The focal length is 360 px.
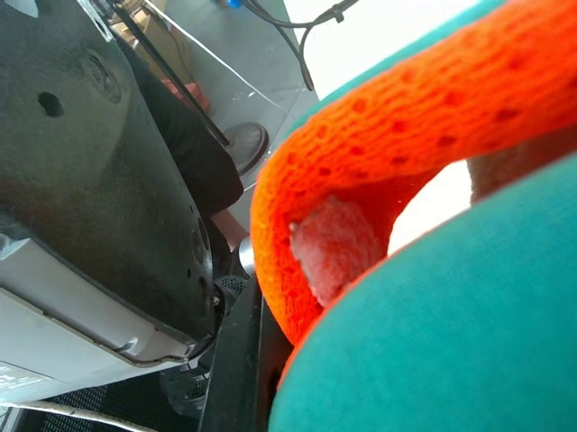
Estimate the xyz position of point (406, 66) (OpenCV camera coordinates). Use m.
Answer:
(0.018, -0.022, 0.052)

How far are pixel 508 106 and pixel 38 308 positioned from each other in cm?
14.7

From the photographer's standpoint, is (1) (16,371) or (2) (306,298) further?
(1) (16,371)

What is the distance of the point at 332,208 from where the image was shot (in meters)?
0.065

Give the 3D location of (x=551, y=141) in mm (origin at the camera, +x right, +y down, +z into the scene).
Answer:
(39, -11, 51)

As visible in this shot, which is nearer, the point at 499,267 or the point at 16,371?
the point at 499,267

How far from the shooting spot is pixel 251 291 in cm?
7.3

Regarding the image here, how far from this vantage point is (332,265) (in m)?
0.064

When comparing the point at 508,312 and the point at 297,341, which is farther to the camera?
the point at 297,341

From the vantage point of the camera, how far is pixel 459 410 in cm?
4.7

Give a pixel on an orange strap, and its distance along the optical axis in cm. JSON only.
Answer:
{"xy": [396, 134], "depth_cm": 5.6}

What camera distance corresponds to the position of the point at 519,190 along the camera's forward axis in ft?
0.158

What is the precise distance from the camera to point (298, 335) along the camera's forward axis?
6.6cm

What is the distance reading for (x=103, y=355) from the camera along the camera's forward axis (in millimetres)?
152

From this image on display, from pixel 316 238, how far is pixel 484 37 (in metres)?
0.039

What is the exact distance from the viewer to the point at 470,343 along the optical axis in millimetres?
47

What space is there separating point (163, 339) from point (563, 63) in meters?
0.188
